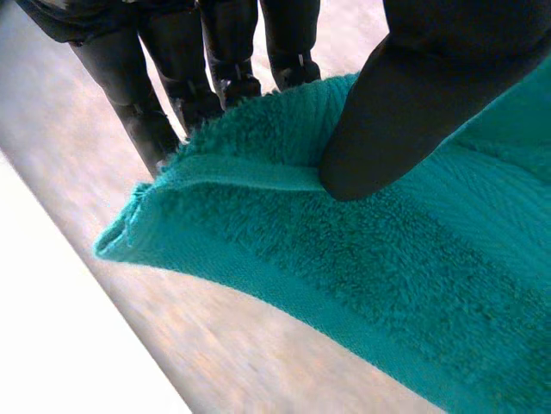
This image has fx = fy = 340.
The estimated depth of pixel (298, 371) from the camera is 51.9 centimetres.
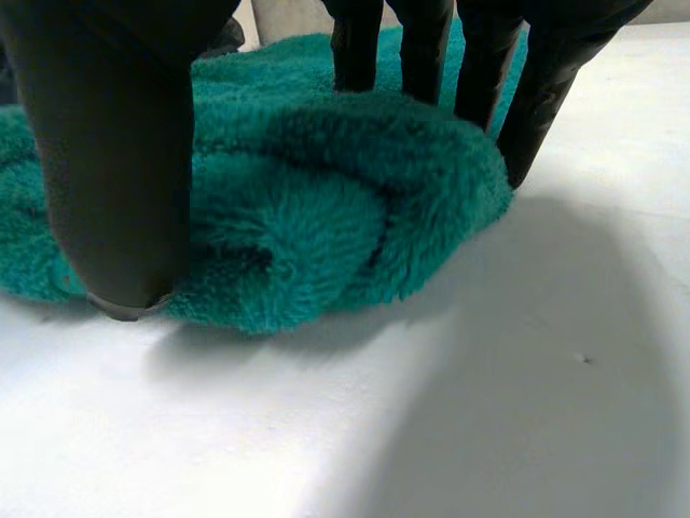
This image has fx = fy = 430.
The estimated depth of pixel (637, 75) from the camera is 29.7 centimetres.
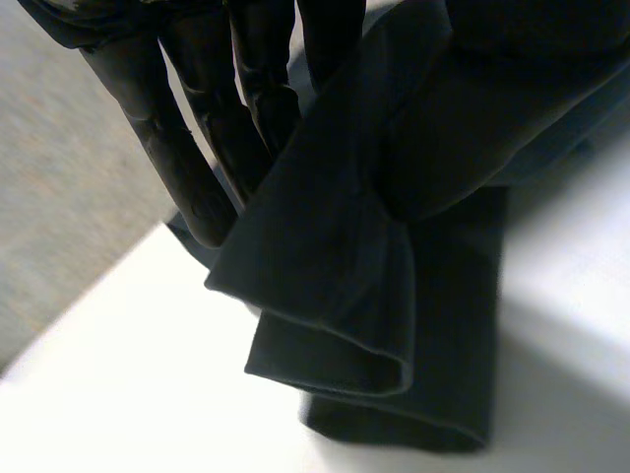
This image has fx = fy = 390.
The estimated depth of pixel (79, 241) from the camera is 58.6 centimetres.
